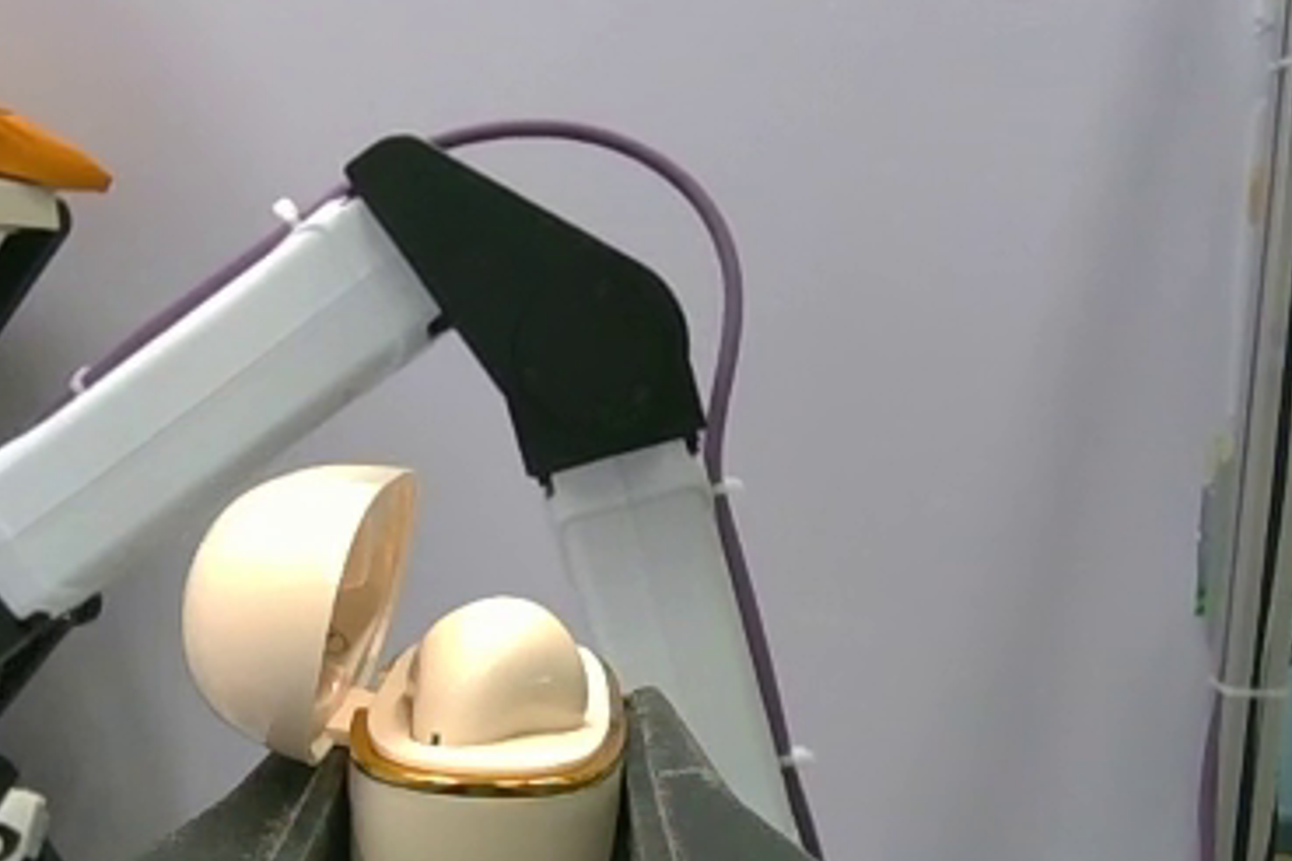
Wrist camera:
### Would you mind estimating how wide the earbud @ column 495, row 659 is?
1.5 cm

### Distance of the charging case from the lens?
10.2 cm

